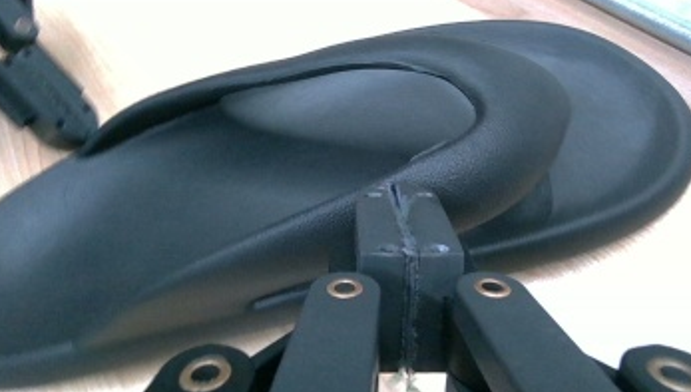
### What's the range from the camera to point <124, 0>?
27.6 cm

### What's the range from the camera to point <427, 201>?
9.9 cm

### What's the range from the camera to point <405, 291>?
8.1 cm

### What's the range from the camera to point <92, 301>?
16.2 cm

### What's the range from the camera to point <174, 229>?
16.7 cm

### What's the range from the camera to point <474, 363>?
6.8 cm

